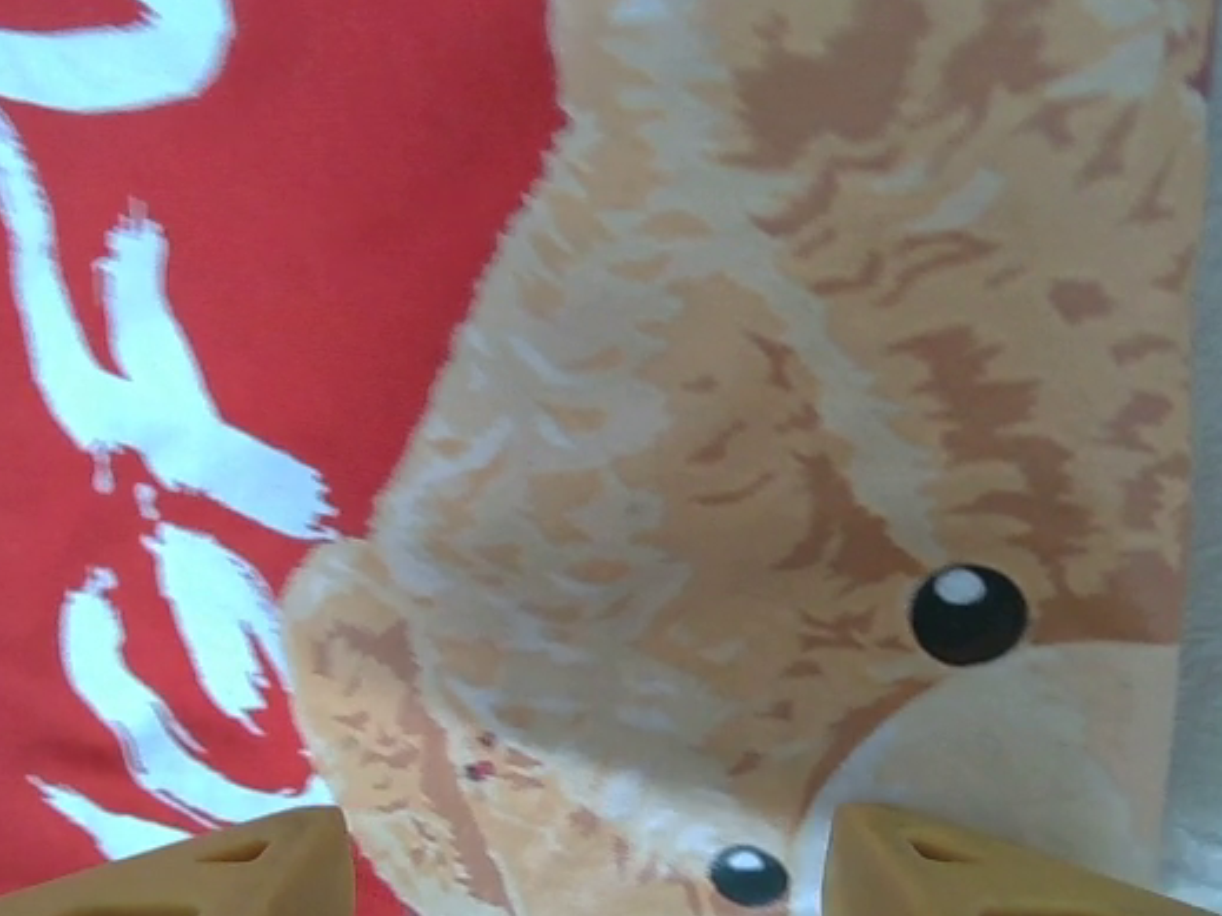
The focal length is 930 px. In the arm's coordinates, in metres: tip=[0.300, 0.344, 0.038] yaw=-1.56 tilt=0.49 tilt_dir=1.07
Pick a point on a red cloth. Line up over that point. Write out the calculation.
Red cloth: at (330, 191)
Where the gripper would land: (611, 822)
Error right in the picture ≈ -0.032 m
Error up in the picture ≈ 0.065 m
Picture right, in the arm's axes = (cos(yaw), sin(yaw)) = (cos(-1.56), sin(-1.56)) = (0.011, -1.000)
Picture up, in the arm's axes = (-sin(yaw), cos(yaw)) = (1.000, 0.011)
Move = error right · picture right + error up · picture up = -0.032 · (0.011, -1.000) + 0.065 · (1.000, 0.011) = (0.065, 0.033) m
Target = tip + move = (0.300, 0.344) + (0.065, 0.033) = (0.365, 0.377) m
Length of the move = √(0.065² + 0.033²) = 0.073 m
Lined up before the move (within 0.02 m)? 0.073 ≥ 0.02, so no
